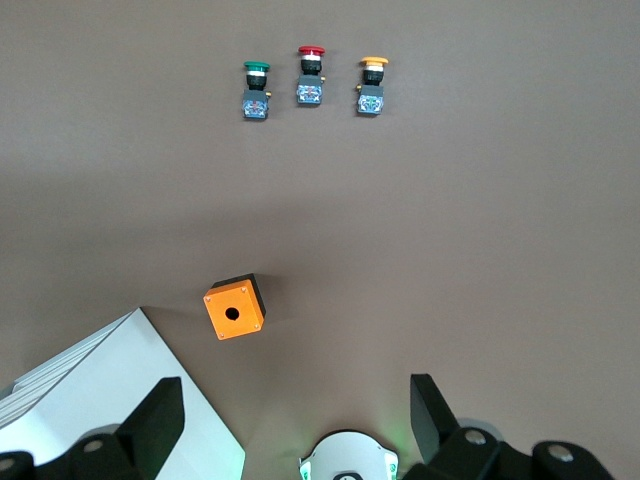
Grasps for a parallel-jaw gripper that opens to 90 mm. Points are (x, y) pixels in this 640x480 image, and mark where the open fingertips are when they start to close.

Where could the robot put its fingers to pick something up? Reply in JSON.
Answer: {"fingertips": [[293, 75], [329, 78]]}

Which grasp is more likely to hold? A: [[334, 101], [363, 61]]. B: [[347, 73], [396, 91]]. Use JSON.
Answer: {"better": "B", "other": "finger_hits_object"}

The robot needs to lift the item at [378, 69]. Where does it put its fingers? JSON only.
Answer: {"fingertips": [[352, 85], [388, 89]]}

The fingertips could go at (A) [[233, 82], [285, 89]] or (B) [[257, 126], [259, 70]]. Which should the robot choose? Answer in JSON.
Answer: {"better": "A", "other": "finger_hits_object"}

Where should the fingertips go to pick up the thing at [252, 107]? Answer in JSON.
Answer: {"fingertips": [[239, 91], [277, 92]]}

